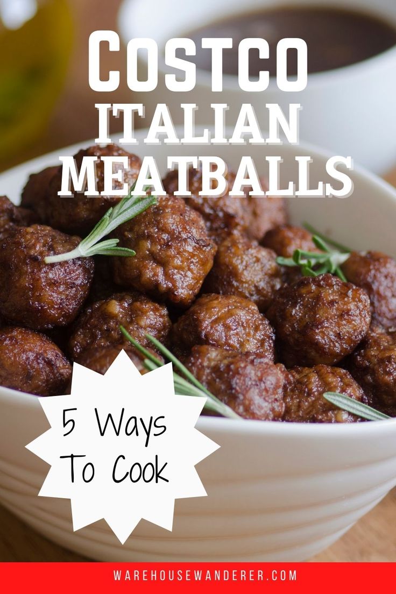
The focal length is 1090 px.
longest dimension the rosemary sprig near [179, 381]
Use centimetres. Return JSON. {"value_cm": 5.1}
